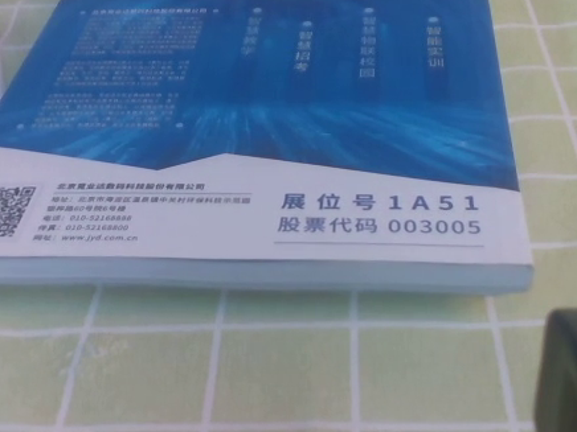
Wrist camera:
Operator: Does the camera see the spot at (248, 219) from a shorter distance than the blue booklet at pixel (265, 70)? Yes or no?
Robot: yes
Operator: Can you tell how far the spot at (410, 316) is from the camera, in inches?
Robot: 10.8 in
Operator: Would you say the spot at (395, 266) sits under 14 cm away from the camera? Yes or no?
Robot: no
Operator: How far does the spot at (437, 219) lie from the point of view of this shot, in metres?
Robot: 0.267 m
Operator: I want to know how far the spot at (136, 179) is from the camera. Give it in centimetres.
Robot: 29.5 cm
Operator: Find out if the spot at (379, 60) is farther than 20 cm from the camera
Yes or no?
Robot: yes
